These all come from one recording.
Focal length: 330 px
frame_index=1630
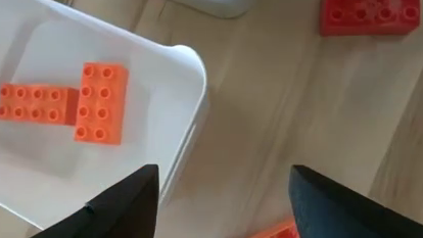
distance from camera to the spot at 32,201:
22.8 cm
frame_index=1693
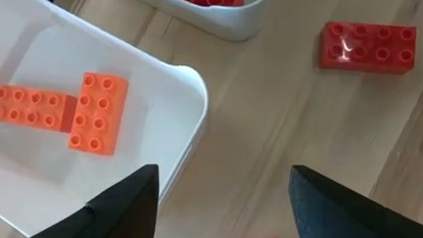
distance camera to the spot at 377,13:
26.6 cm
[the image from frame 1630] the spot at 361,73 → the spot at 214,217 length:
15.6 cm
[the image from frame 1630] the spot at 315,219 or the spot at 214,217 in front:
The spot at 315,219
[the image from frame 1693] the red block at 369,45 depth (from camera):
24.6 cm
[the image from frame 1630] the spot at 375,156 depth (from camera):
24.7 cm
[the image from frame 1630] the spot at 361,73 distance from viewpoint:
25.2 cm
